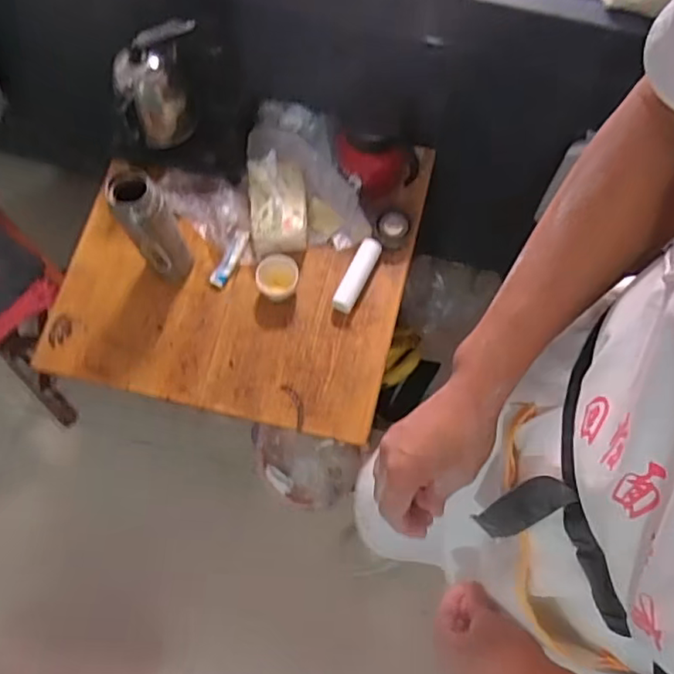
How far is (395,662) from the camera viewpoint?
52.42 inches

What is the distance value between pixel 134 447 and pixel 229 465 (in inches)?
9.98

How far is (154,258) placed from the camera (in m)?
1.011

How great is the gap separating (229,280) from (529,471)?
0.755 metres

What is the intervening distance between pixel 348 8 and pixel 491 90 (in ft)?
0.981

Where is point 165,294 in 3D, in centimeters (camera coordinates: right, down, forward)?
(-32.3, -7.5, 112.6)

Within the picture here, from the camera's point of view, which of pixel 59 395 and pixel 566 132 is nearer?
pixel 566 132

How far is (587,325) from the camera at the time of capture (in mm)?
475

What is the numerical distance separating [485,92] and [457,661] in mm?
970

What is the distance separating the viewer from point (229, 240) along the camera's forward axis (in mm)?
1092

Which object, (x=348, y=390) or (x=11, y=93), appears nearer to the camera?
(x=348, y=390)

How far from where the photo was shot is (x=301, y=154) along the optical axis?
3.736 ft

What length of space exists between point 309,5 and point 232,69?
0.187 metres

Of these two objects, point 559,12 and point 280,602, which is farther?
point 280,602

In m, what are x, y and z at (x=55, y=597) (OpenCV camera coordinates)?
(-0.683, 0.635, 1.395)

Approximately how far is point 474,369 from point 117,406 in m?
1.263

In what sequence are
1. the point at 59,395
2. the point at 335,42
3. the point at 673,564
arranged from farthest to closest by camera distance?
the point at 59,395, the point at 335,42, the point at 673,564

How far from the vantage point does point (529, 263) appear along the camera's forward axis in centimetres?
44.2

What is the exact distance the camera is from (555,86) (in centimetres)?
104.0

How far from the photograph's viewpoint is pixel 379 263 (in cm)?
110.8

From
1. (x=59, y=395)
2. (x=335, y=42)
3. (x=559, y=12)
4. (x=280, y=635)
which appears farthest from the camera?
(x=59, y=395)

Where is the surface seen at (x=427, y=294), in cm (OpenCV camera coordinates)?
(25.9, -11.5, 167.0)

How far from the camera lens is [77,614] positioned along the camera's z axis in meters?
1.383
